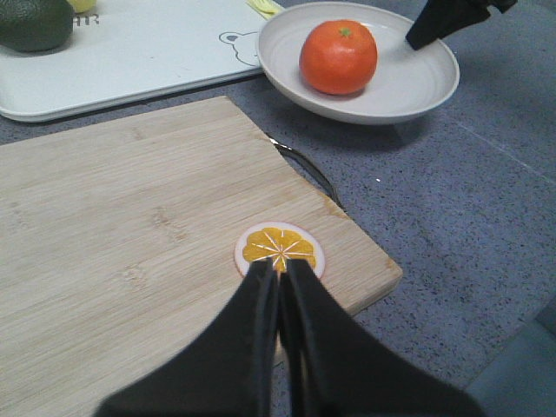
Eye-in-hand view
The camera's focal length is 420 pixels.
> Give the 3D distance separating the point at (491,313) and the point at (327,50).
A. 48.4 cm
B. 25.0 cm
B
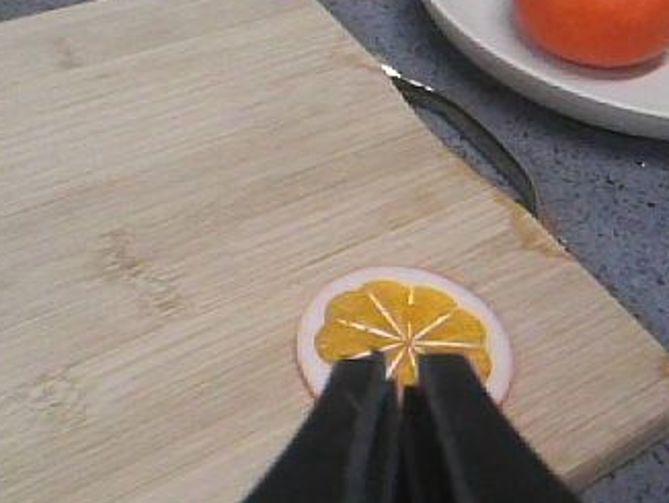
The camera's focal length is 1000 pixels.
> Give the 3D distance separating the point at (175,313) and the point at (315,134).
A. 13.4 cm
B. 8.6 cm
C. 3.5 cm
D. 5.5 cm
B
